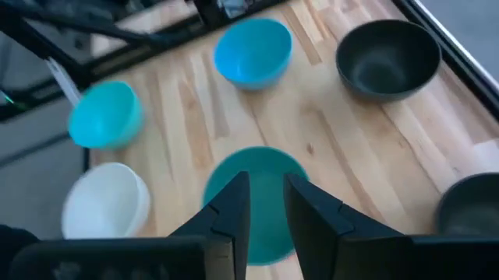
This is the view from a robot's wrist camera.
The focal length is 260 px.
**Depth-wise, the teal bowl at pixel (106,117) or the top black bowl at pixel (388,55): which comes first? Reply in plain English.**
Looks like the top black bowl.

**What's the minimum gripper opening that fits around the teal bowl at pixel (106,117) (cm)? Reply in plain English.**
That'd be about 14.7cm.

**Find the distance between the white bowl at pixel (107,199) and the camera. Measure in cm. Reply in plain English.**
Roughly 48.2cm.

